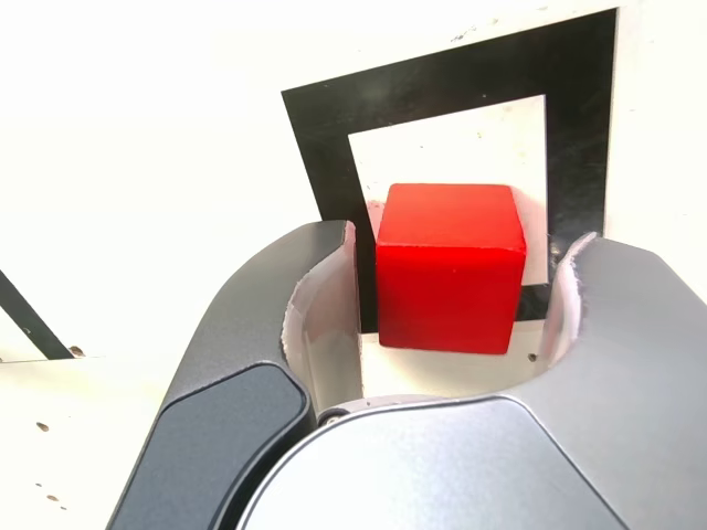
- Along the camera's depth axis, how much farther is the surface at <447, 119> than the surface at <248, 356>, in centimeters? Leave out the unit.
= 6.0
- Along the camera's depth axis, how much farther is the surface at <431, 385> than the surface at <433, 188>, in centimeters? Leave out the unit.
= 6.0
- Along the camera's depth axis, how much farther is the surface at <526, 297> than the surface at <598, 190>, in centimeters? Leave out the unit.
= 2.8
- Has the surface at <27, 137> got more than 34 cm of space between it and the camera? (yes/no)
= No
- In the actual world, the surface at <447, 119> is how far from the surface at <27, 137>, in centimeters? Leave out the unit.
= 15.9
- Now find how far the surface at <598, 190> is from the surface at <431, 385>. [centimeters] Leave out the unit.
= 11.3
